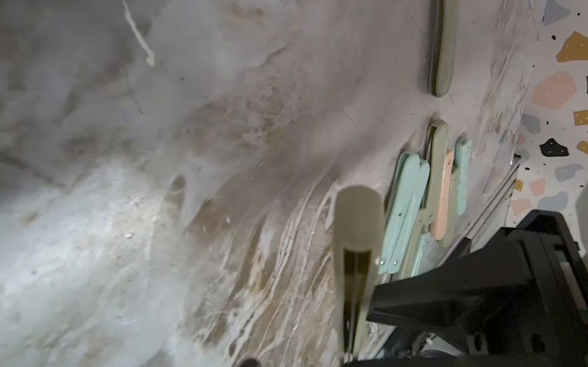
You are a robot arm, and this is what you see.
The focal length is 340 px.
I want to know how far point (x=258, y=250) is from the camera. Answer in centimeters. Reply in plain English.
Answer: The distance between the lens and point (x=258, y=250) is 18.3cm.
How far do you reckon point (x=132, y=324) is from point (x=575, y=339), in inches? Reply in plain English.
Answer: The real-world distance between point (x=132, y=324) and point (x=575, y=339) is approximately 6.7in.
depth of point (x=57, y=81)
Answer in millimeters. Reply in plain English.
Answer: From the lens, point (x=57, y=81) is about 109mm away.
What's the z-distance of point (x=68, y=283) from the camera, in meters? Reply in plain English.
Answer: The depth of point (x=68, y=283) is 0.130m.
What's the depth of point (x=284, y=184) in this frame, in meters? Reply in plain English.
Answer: Point (x=284, y=184) has a depth from the camera of 0.180m.
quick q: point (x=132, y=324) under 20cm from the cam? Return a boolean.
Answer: true
